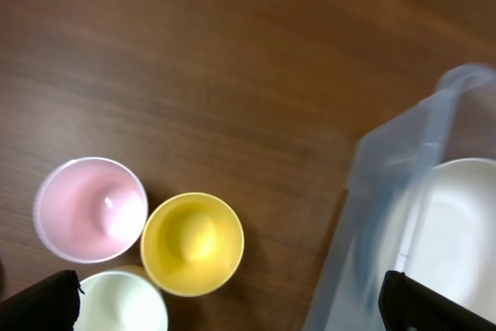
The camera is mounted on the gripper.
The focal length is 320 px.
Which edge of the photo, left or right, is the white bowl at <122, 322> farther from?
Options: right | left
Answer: right
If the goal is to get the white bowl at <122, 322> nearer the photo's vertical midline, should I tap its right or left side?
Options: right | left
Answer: left
